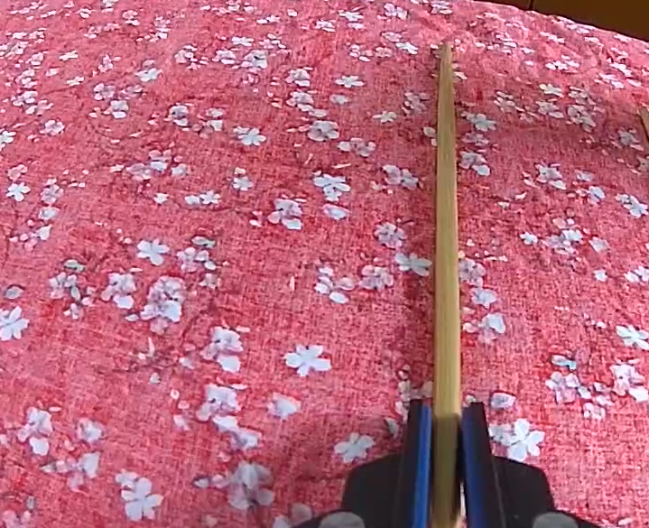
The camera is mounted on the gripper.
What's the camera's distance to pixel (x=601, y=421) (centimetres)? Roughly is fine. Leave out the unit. 13
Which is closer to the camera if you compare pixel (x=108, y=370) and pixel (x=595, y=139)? pixel (x=108, y=370)
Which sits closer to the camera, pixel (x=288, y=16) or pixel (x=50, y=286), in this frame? pixel (x=50, y=286)
